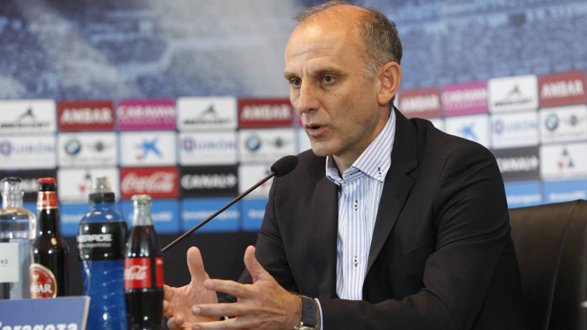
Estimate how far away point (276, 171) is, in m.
4.043
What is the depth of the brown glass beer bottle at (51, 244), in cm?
363.3
